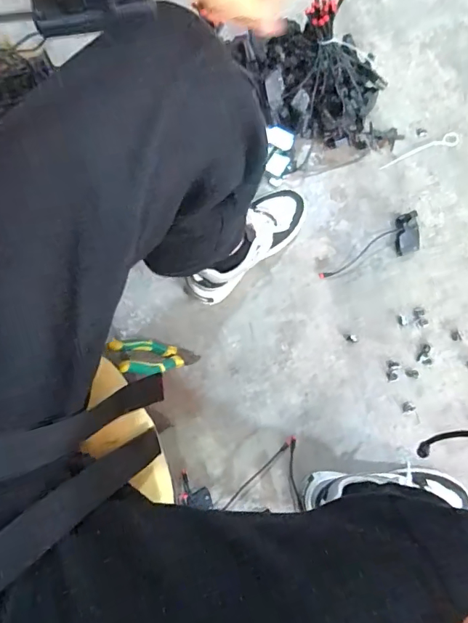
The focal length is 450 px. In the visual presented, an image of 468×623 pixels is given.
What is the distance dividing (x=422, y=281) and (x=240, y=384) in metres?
0.40

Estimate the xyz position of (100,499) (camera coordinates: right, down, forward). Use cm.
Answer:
(-11.4, 16.1, 38.6)

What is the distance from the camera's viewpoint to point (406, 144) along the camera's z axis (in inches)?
36.16

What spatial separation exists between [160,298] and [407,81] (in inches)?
27.34

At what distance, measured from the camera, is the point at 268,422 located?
798 millimetres

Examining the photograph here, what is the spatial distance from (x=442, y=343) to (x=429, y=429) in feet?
0.52

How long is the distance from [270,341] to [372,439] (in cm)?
24.6

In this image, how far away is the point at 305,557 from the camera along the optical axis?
0.32m

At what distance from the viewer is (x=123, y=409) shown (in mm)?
439

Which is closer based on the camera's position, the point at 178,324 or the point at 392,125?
the point at 178,324

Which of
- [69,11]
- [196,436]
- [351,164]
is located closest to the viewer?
[69,11]

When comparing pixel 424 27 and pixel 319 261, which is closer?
pixel 319 261

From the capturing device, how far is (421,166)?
912 millimetres

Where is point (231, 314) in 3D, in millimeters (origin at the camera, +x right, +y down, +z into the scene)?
(-5, 5, 834)

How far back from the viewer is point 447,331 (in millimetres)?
842

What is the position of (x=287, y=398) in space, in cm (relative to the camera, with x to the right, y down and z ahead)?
(9.6, 15.6, 80.7)

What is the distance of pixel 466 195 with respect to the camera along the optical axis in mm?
896

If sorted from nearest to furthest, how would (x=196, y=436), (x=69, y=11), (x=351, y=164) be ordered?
(x=69, y=11) → (x=196, y=436) → (x=351, y=164)

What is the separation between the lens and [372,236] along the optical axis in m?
0.88

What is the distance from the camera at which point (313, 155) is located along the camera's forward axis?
906 mm

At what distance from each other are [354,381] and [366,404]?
45 millimetres

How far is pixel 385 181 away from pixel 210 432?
0.60 metres
